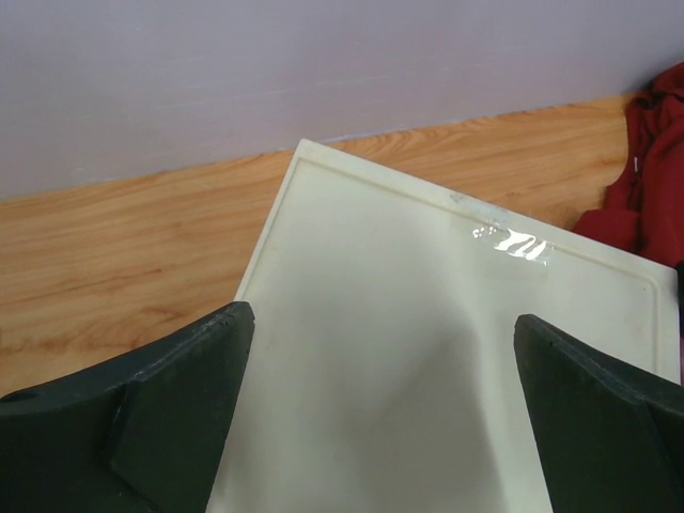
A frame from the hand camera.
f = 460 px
The range from the camera to the spot at pixel (x=13, y=295) is 14.9 inches.
The camera sees the spot at pixel (x=522, y=198) at a depth of 19.0 inches.
The spot at pixel (x=216, y=442) lies at roughly 4.9 inches from the camera.
The spot at pixel (x=283, y=63) is at a depth of 14.1 inches.
Looking through the camera, the spot at pixel (x=158, y=84) is about 13.6 inches away.
As the crow flies, the spot at pixel (x=216, y=442) to the spot at pixel (x=283, y=63) is 12.1 inches.
Out of the spot at pixel (x=508, y=50) and the spot at pixel (x=487, y=254), the one further from the camera is the spot at pixel (x=508, y=50).
The real-world distance between the spot at pixel (x=13, y=295) and the spot at pixel (x=158, y=84) is approximately 7.9 inches.
